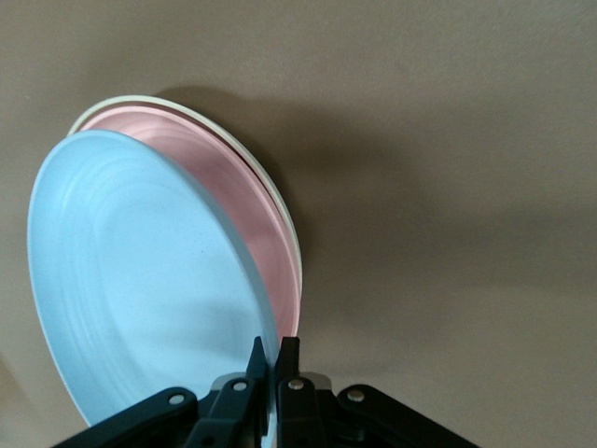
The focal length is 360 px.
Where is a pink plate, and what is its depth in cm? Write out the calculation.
Pixel: (160, 123)
Edge pixels: (114, 98), (300, 280)
Size in pixels = sqrt((300 - 114)**2 + (280 - 98)**2) = 260 px
True size ~ 16.2 cm
Depth = focal length * true size / size in pixels = 360 * 16.2 / 260 = 22.4 cm
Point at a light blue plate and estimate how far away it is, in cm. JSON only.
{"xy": [152, 302], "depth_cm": 22.3}
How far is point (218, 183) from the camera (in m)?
0.20
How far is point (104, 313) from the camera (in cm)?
24.0
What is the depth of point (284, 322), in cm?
19.8
